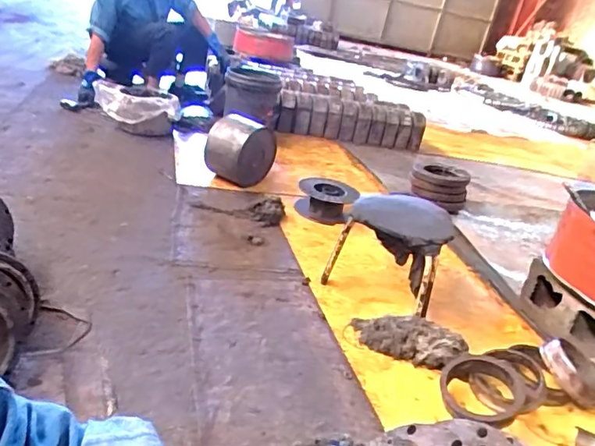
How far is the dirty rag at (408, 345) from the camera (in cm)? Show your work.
Edge pixels: (354, 319), (458, 356)
True size ≈ 29.4 cm
Size in pixels = √((458 − 354)² + (356 − 319)²) = 110 px
Focal length ≈ 520 px
Distance from the camera = focal length × true size ÷ size in pixels = 520 × 29.4 ÷ 110 = 139.0 cm
